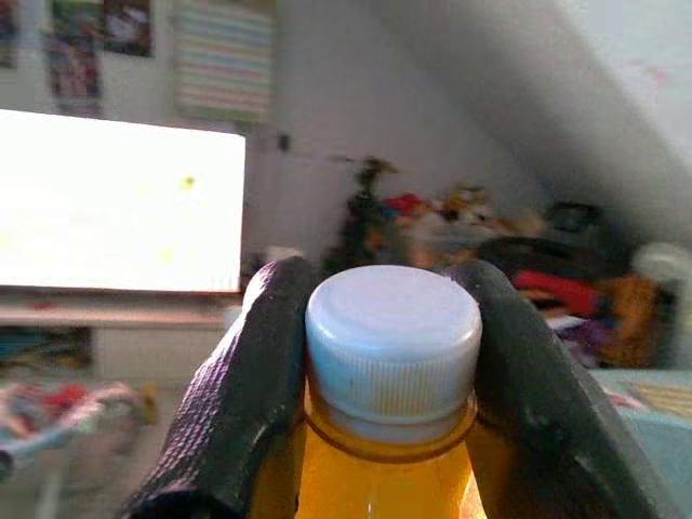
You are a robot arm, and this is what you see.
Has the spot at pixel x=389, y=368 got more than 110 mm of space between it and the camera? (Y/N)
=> N.
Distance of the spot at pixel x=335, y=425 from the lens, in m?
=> Approx. 0.067 m.
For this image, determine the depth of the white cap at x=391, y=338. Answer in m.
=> Approx. 0.063 m.
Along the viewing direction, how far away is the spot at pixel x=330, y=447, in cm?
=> Approx. 6.8 cm.
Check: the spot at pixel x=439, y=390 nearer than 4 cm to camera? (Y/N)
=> N.
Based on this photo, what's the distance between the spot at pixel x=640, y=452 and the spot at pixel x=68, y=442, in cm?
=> Approx. 117.4 cm.
